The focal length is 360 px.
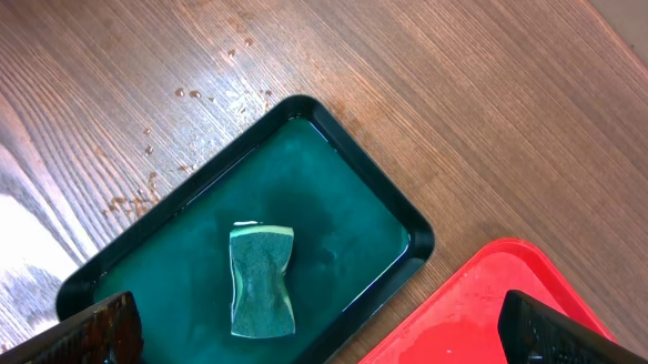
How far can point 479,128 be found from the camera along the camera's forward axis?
380mm

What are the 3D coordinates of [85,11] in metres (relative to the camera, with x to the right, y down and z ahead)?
(-0.232, -0.166, 0.347)

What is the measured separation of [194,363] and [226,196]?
0.15m

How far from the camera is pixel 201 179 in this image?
319 millimetres

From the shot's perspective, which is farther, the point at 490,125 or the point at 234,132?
the point at 490,125

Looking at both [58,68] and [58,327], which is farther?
[58,68]

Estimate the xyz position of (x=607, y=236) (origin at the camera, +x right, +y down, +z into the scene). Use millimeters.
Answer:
(300, 58, 378)

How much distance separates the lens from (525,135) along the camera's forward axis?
0.38 m

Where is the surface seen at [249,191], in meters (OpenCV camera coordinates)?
(-0.070, 0.009, 0.337)

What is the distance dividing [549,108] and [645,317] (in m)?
0.24

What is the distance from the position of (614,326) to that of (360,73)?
0.37 meters

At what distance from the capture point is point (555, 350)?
0.07 meters

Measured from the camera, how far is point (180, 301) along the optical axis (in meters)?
0.32

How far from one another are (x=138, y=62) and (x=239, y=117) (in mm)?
111

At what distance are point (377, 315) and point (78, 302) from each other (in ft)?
0.85

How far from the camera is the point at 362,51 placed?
378 millimetres

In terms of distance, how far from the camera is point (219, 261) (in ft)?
1.07

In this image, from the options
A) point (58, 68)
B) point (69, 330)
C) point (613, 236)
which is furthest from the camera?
point (613, 236)

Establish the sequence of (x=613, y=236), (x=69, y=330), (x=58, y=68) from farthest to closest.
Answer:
(x=613, y=236)
(x=58, y=68)
(x=69, y=330)

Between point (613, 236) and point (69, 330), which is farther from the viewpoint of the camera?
point (613, 236)

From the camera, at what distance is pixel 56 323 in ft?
1.00

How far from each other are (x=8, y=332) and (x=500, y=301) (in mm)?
445

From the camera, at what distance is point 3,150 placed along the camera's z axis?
0.32m
